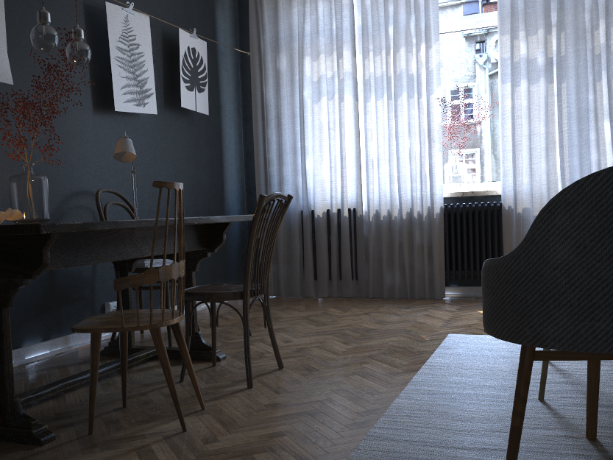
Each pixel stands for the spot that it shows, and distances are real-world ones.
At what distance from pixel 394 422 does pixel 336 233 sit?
10.8 feet

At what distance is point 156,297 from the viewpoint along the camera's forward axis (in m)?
4.55

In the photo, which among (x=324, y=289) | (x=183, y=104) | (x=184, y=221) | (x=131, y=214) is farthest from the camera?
(x=324, y=289)

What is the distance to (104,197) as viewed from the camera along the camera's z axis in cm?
406

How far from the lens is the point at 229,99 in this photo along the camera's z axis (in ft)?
18.7

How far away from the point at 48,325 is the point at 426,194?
2947 mm

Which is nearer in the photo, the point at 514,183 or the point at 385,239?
the point at 514,183

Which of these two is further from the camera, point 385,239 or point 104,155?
point 385,239

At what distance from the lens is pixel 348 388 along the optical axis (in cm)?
264

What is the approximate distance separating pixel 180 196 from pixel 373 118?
325 cm

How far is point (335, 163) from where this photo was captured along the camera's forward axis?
545 cm

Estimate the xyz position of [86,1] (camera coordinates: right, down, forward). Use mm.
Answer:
(-1333, -1381, 3966)

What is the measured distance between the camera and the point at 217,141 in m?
5.46

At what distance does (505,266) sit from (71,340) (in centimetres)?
276

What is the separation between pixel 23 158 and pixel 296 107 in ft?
9.25

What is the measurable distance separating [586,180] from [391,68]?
3824 millimetres

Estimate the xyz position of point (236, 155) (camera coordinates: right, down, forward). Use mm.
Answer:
(-619, -656, 5778)

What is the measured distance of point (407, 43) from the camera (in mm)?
5128

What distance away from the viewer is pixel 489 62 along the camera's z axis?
5.33 metres

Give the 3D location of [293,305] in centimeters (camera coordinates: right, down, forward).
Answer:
(-10, 59, 512)

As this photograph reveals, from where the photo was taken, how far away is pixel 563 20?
4.73 m

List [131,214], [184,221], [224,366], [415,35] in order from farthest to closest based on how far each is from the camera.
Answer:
[415,35] > [131,214] > [224,366] > [184,221]

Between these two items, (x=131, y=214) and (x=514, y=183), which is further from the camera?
(x=514, y=183)
